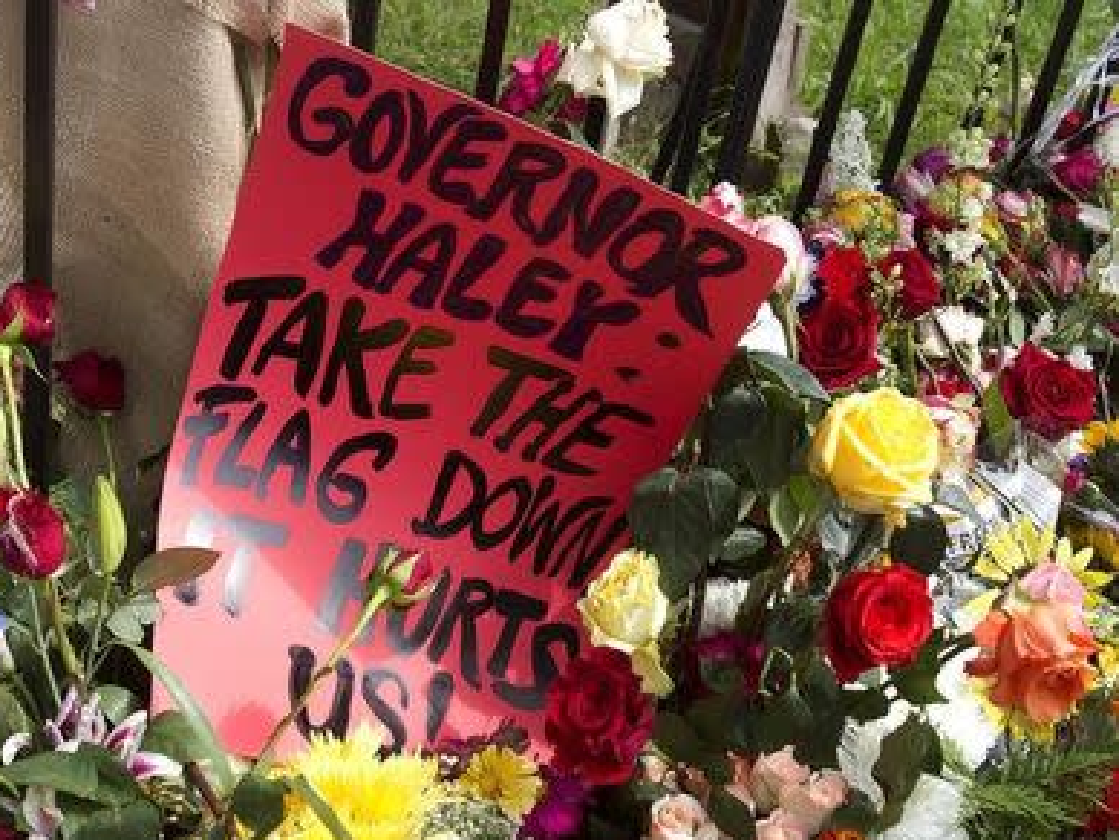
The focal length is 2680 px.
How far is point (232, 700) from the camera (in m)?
1.782
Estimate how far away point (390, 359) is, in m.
1.780
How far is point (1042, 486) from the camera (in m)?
2.033
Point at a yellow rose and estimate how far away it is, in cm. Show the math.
Position in the image: (630, 616)
Edges: (615, 558), (653, 694)
Size in pixels = sqrt((653 - 615)**2 + (694 - 558)**2) = 141 px
Physical size ~ 8.4 cm
Distance = focal length * physical size / size in pixels = 2680 * 8.4 / 141 = 159.7 cm
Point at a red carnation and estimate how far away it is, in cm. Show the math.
Position in the image: (598, 717)
Edges: (598, 648), (598, 783)
Size in pixels = 783 - 648 = 135 px
Physical size ~ 8.2 cm
Distance = focal length * physical size / size in pixels = 2680 * 8.2 / 135 = 162.8 cm
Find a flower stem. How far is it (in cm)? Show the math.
Position in the image: (327, 668)
Edges: (258, 760), (387, 590)
Size in pixels = sqrt((387 - 258)**2 + (760 - 590)**2) = 213 px
Physical size ~ 12.8 cm
Distance = focal length * physical size / size in pixels = 2680 * 12.8 / 213 = 161.1 cm
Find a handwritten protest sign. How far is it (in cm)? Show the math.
Position in the image: (428, 399)
Edges: (301, 728), (532, 128)
Size in pixels = sqrt((532 - 301)**2 + (728 - 128)**2) = 643 px
Physical size ~ 42.6 cm
Distance = focal length * physical size / size in pixels = 2680 * 42.6 / 643 = 177.6 cm
